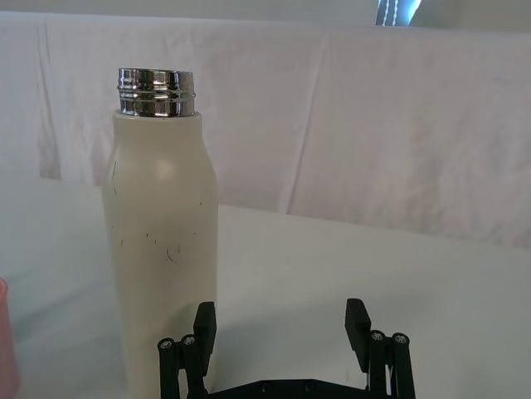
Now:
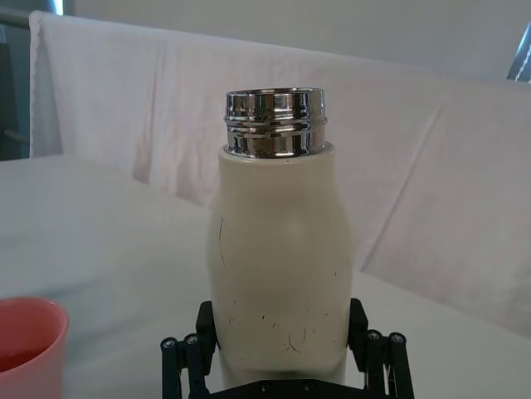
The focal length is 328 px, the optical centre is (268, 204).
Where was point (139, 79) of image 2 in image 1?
[23, 70]
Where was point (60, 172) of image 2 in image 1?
out of view
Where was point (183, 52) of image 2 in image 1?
[68, 35]
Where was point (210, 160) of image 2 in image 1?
hidden
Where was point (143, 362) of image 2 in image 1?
[95, 321]
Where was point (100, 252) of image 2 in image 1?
[24, 246]
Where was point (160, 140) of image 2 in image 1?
[64, 132]
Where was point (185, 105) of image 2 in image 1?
[83, 90]
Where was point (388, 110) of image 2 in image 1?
[280, 64]
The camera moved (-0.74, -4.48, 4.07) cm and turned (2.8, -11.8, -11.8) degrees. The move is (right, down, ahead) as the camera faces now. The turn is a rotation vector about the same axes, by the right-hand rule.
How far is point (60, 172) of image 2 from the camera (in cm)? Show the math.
Same point in image 1: out of view, so can't triangulate
Depth ~ 68.6 cm
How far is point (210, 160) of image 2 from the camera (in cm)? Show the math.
Same point in image 1: hidden, so can't triangulate
Depth ~ 66.8 cm
